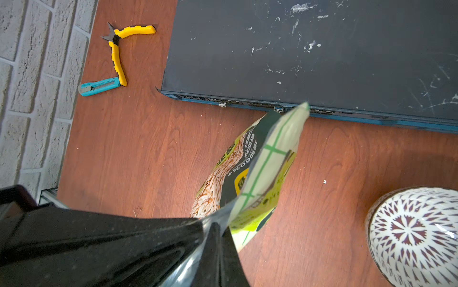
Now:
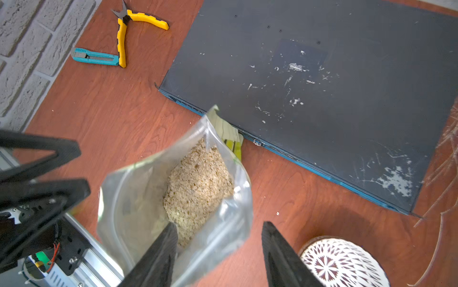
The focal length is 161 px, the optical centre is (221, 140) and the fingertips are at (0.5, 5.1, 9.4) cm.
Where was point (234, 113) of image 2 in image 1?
[243, 86]
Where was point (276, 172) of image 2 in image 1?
[309, 136]
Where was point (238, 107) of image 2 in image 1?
[246, 78]
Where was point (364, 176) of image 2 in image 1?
[430, 100]
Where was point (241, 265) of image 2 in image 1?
[297, 250]
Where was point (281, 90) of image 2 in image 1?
[290, 40]
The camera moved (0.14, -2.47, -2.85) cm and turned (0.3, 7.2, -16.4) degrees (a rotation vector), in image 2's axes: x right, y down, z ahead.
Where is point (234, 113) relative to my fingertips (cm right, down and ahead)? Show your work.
Same point in image 1: (243, 86)
Lens distortion: small, but non-square pixels can throw off triangulation
Depth ≈ 29.2 cm
Right of the camera ≈ 2.4 cm
Down from the camera ≈ -4.7 cm
Offset = (right, down, depth) - fingertips = (2.4, -4.7, 29.2) - (0.5, 5.1, 9.4) = (1.9, -9.8, 19.8) cm
Is that point where the fingertips would close? no
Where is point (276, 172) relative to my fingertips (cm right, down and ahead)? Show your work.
Same point in image 1: (309, 136)
Lens distortion: small, but non-square pixels can throw off triangulation
Depth ≈ 30.4 cm
Right of the camera ≈ 10.5 cm
Down from the camera ≈ 5.5 cm
Offset = (right, down, depth) - fingertips = (10.5, 5.5, 30.4) - (0.5, 5.1, 9.4) = (10.0, 0.4, 21.0) cm
Is that point where the fingertips would close? no
